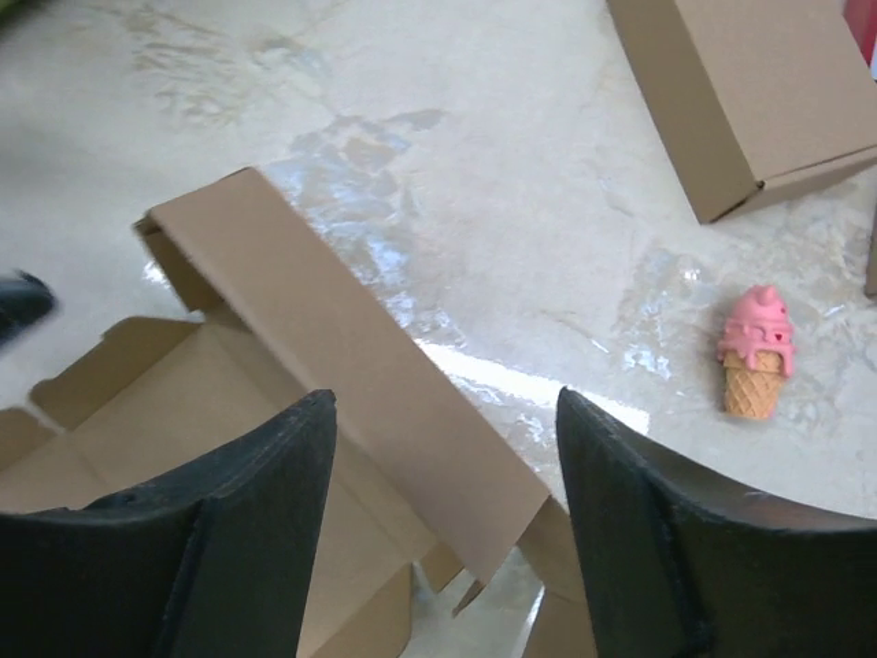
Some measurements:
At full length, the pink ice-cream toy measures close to 0.07 m.
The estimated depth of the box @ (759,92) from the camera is 0.29 m.
